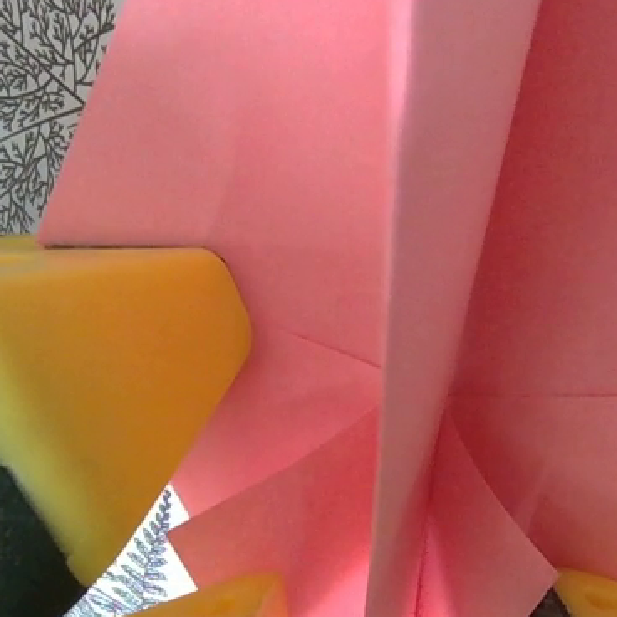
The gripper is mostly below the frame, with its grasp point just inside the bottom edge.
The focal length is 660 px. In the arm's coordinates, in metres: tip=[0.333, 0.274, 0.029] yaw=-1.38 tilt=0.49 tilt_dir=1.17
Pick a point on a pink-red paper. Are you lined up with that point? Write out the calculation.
Pink-red paper: at (513, 195)
Going straight down, the gripper lands at: (408, 599)
Error right in the image: about 0.014 m
Error up in the image: about 0.055 m
Image right, in the arm's axes = (cos(yaw), sin(yaw)) = (cos(-1.38), sin(-1.38)) = (0.190, -0.982)
Image up, in the arm's axes = (-sin(yaw), cos(yaw)) = (0.982, 0.190)
Move = error right * image right + error up * image up = 0.014 * (0.190, -0.982) + 0.055 * (0.982, 0.190) = (0.057, -0.003) m
Target = tip + move = (0.333, 0.274) + (0.057, -0.003) = (0.390, 0.271) m
Length of the move = sqrt(0.057^2 + (-0.003)^2) = 0.057 m
Lined up (within 0.02 m)? 0.057 >= 0.02, so no
